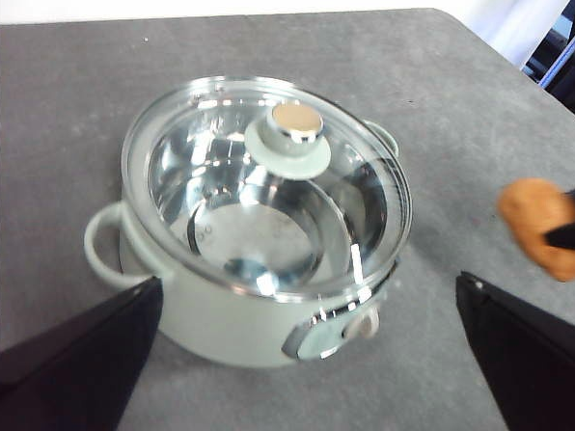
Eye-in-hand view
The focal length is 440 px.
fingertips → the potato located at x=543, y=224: 22.7 centimeters
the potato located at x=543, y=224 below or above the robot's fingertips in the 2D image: above
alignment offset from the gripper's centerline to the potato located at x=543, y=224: 15.7 centimeters to the right; 4.7 centimeters down
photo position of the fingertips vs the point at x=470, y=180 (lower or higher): lower
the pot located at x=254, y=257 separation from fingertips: 32.2 centimeters
